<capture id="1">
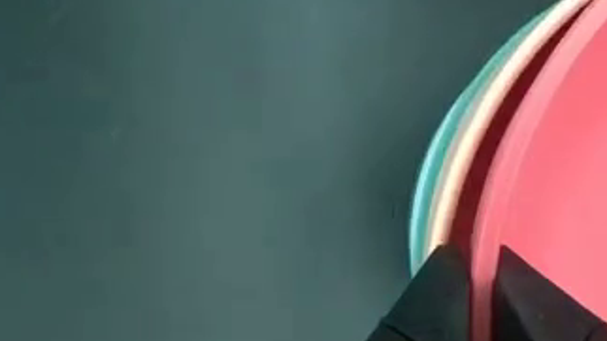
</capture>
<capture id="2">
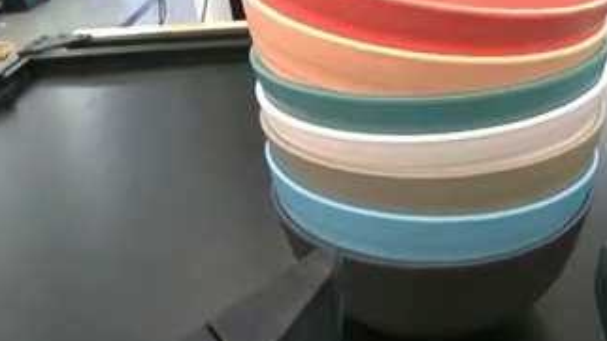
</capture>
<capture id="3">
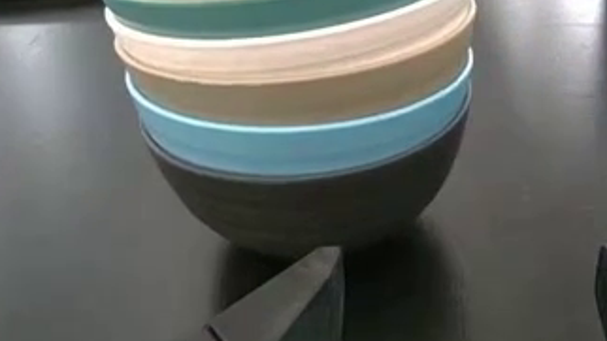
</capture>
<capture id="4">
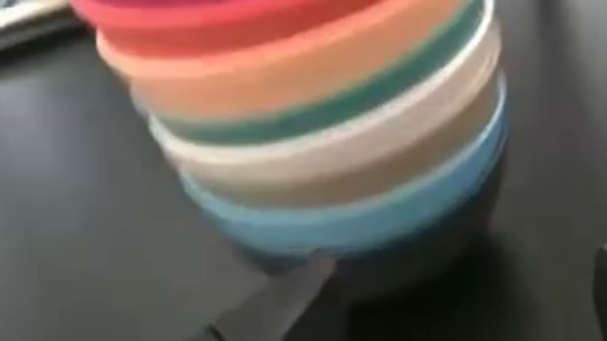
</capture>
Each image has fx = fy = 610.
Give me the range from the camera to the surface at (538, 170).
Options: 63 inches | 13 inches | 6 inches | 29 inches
13 inches
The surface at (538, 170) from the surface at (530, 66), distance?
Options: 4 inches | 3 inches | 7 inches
4 inches
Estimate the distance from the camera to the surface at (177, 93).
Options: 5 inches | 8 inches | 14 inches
8 inches
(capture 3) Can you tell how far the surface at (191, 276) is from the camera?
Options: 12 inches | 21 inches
12 inches
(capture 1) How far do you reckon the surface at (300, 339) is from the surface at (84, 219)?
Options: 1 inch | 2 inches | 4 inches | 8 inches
4 inches
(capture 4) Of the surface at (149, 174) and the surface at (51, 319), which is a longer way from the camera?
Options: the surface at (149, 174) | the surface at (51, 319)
the surface at (149, 174)
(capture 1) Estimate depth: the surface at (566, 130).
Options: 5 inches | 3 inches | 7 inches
5 inches
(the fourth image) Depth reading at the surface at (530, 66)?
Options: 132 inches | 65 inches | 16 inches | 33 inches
16 inches
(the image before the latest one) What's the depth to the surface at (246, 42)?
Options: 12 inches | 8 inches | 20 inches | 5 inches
8 inches
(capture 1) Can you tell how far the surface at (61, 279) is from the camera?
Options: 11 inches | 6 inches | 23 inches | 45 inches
11 inches
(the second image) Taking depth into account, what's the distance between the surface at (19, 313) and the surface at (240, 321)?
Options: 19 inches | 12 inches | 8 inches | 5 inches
12 inches
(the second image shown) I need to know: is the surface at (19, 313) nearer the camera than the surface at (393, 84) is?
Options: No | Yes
No
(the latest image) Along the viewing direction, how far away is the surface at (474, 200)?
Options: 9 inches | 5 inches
9 inches
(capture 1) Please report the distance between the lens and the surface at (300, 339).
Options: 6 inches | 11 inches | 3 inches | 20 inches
11 inches
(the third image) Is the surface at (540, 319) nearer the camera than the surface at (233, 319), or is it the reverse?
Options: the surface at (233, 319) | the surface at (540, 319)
the surface at (233, 319)
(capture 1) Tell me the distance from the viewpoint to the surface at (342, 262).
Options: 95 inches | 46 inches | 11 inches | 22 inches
11 inches
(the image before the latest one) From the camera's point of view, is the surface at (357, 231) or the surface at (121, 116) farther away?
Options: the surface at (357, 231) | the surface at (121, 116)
the surface at (121, 116)
